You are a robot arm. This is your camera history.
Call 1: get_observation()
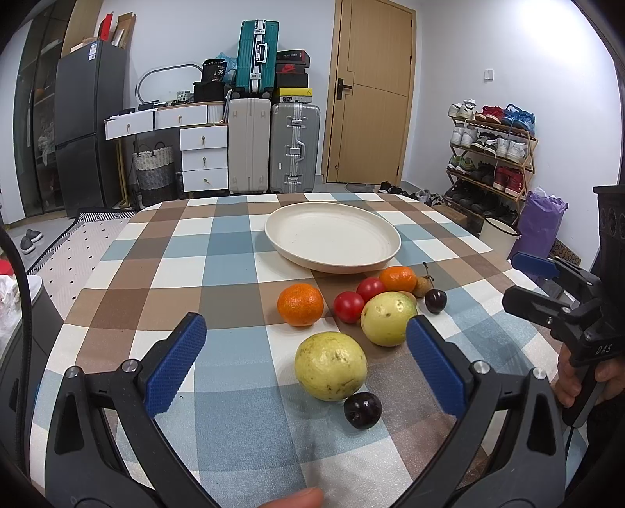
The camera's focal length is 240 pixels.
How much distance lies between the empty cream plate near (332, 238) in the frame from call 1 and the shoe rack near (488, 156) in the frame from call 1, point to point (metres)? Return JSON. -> {"answer_m": 1.50}
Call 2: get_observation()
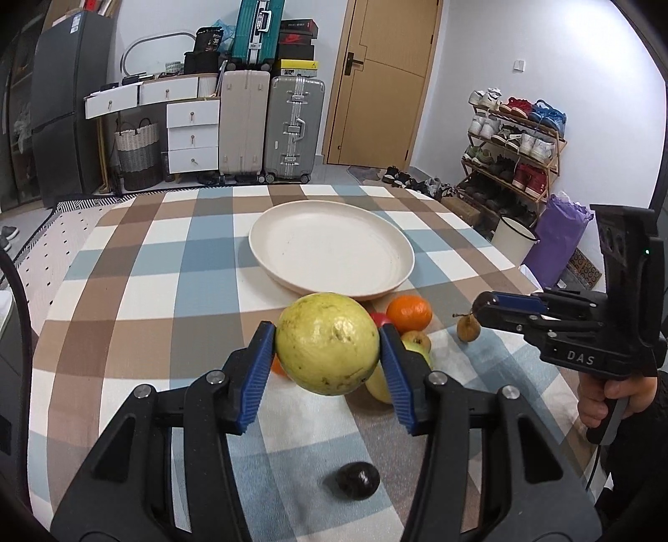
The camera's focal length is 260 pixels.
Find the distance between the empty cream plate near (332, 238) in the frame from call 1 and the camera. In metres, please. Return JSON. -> {"answer_m": 0.37}
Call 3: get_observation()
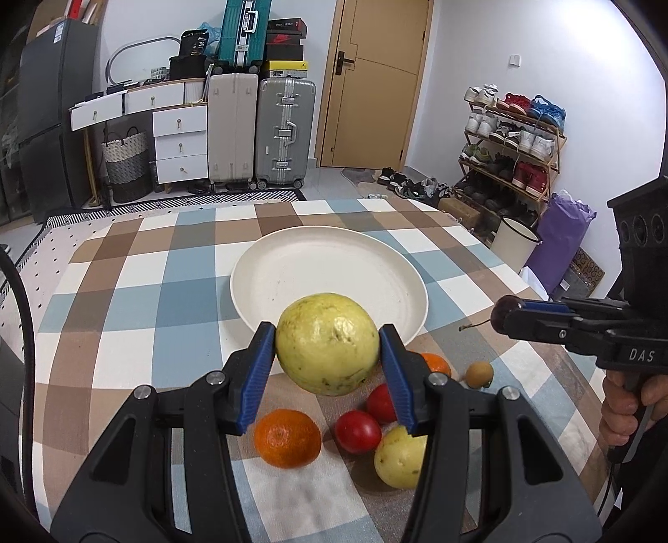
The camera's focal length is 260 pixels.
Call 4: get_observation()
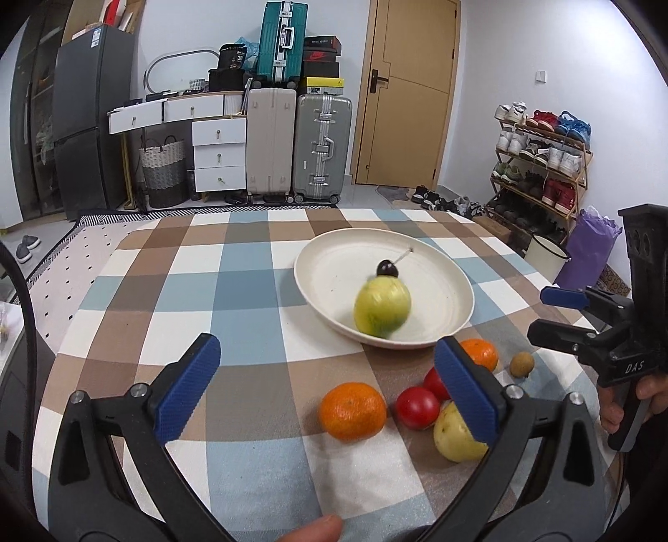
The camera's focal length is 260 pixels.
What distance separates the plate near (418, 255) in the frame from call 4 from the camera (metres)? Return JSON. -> {"answer_m": 0.33}
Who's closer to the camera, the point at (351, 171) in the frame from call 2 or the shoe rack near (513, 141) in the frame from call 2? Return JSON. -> {"answer": "shoe rack near (513, 141) in the frame from call 2"}
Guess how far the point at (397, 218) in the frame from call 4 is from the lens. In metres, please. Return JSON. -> {"answer_m": 0.47}
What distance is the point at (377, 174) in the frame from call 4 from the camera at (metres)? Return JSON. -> {"answer_m": 2.25}
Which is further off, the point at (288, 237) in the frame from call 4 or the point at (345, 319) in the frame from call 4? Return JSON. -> {"answer": "point at (288, 237) in the frame from call 4"}
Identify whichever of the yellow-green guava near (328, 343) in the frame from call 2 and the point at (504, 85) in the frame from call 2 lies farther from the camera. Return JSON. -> {"answer": "point at (504, 85) in the frame from call 2"}
